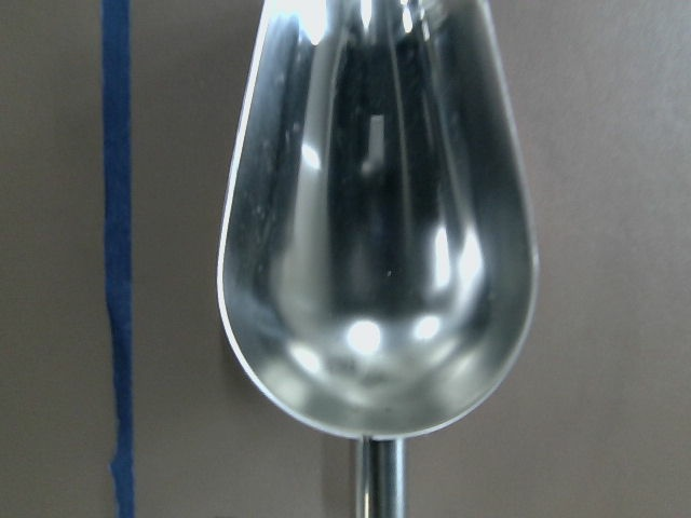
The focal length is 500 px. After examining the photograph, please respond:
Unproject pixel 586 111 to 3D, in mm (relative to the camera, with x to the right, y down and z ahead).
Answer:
(93, -57, 194)

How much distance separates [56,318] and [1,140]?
6.7cm

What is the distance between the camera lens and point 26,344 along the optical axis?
7.44 inches

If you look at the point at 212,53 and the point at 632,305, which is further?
the point at 632,305

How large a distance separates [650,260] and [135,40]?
0.710 feet

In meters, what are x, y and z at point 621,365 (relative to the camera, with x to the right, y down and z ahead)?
(0.115, 0.045, 0.210)

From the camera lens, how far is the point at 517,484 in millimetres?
213

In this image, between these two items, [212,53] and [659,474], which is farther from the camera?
[659,474]

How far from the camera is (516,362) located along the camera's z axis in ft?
0.674

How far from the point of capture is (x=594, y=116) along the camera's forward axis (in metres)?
0.194

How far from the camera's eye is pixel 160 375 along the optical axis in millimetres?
194

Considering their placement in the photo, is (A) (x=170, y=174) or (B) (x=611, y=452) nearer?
(A) (x=170, y=174)

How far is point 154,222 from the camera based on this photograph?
0.612 feet

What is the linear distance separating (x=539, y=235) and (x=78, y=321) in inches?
7.16

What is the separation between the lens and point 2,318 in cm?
18.7

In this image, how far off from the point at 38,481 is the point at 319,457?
0.111m

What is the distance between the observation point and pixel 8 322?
187 millimetres

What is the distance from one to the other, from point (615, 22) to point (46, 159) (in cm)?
21.9

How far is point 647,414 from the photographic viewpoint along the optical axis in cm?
21.4

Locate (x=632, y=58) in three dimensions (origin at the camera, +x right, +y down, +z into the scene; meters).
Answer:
(0.110, -0.077, 0.193)
